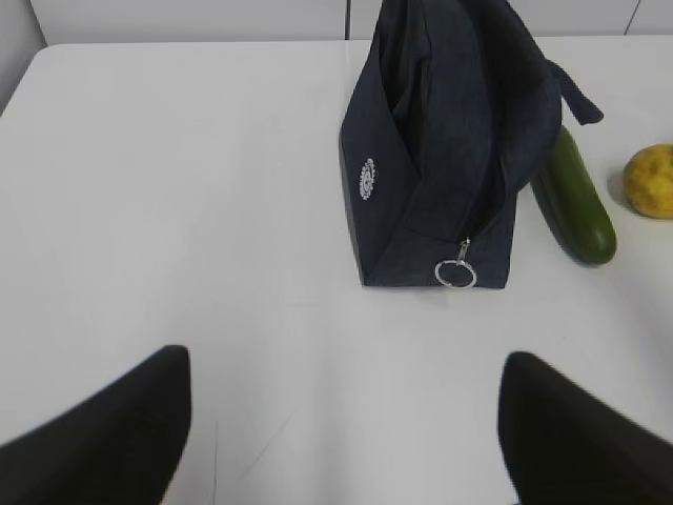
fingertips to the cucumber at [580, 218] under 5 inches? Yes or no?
No
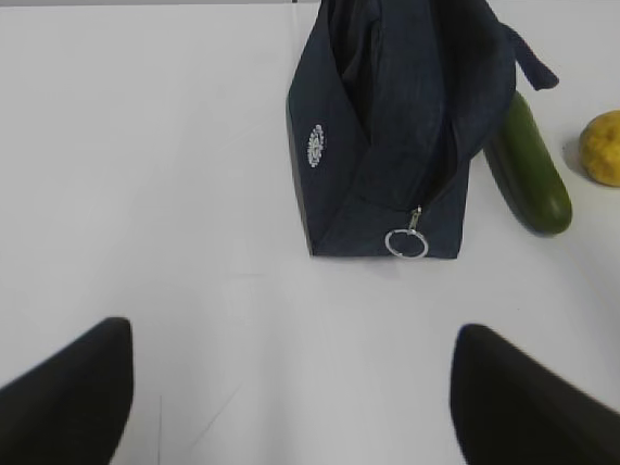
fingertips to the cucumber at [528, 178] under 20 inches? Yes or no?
Yes
